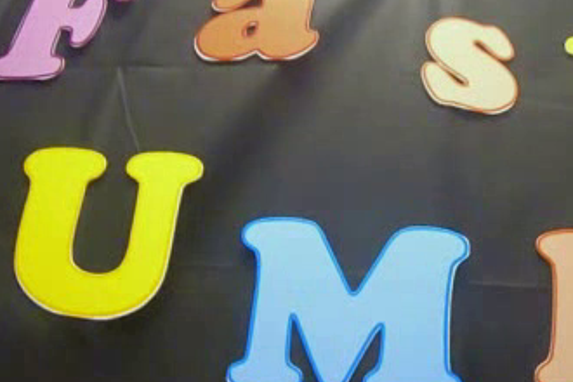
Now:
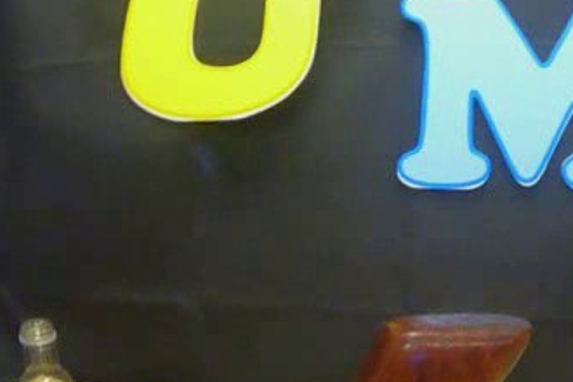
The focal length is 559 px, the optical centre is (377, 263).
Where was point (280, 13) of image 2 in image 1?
[143, 232]
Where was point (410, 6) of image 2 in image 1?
[249, 234]
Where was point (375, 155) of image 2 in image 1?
[211, 360]
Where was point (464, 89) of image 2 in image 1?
[285, 312]
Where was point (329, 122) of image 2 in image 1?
[179, 326]
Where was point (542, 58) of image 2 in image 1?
[353, 287]
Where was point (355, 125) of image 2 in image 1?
[198, 333]
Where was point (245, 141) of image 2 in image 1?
[111, 334]
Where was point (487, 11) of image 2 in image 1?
[311, 242]
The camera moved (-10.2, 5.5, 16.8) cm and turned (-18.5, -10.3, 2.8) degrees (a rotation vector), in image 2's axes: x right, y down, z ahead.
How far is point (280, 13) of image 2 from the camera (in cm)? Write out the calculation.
Match in image 1: (143, 232)
Lens distortion: too large to triangulate
Depth by eye ≈ 68.2 cm
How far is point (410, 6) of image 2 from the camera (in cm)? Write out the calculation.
Match in image 1: (249, 234)
Lens distortion: too large to triangulate
Depth by eye ≈ 66.4 cm
